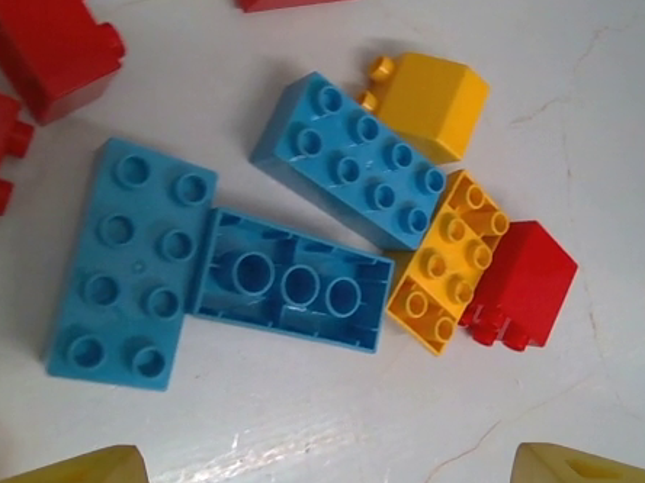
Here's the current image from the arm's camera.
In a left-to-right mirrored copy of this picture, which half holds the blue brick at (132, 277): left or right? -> Right
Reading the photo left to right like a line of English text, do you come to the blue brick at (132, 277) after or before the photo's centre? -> Before
